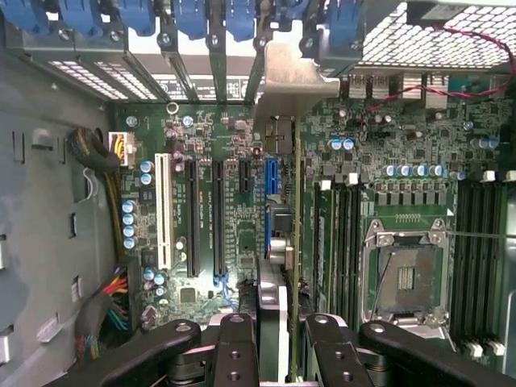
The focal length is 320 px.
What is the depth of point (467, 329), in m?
0.274
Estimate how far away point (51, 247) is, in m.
0.163
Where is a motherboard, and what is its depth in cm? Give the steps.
Pixel: (401, 175)
Endpoints: (122, 207), (503, 229)
Size in the image = √((503 - 122)² + (229 - 207)²) = 382 px
Real size ≈ 31.6 cm
Depth = focal length × real size / size in the image = 320 × 31.6 / 382 = 26.5 cm
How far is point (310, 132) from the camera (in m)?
0.251
